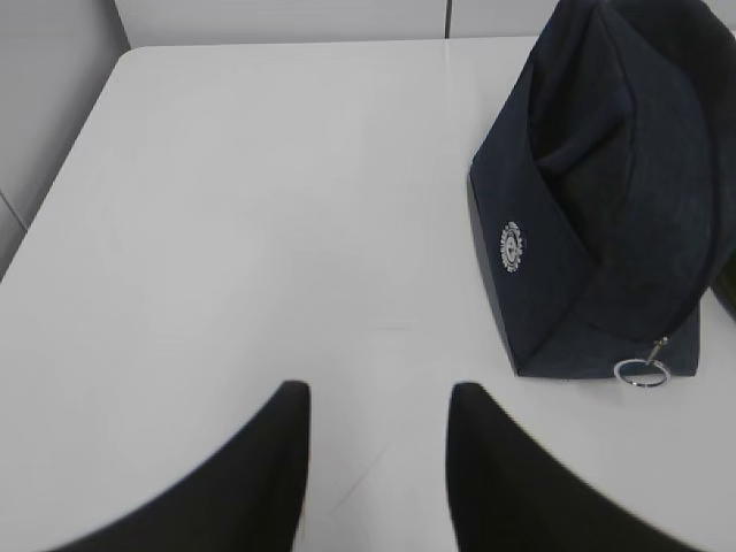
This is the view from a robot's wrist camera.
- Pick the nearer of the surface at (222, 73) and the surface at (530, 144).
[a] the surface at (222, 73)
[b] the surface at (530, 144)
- [b]
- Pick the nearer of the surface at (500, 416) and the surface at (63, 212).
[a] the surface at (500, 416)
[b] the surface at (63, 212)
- [a]
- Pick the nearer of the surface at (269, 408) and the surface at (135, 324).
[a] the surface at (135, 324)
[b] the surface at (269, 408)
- [b]
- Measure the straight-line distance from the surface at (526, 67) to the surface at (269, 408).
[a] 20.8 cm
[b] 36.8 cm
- [b]
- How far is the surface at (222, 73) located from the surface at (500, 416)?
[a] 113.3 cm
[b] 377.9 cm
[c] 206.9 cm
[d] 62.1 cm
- [d]
